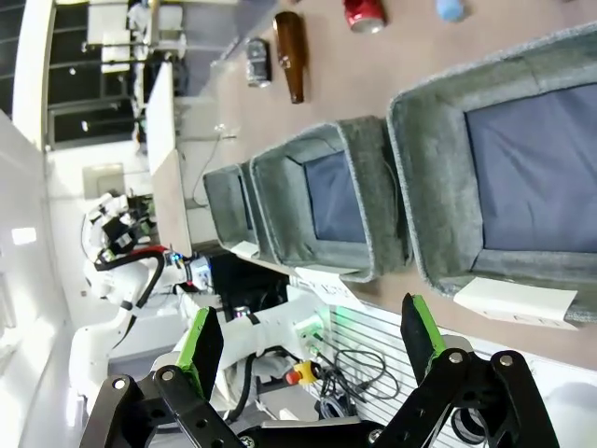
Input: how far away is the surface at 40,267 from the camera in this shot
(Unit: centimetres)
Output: 369 centimeters.
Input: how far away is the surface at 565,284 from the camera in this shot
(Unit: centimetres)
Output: 27 centimeters.
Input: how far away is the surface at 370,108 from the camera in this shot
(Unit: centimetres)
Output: 50 centimeters.
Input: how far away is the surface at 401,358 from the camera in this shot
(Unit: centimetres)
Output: 72 centimeters.
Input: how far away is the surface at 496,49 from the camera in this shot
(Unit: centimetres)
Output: 30 centimeters.
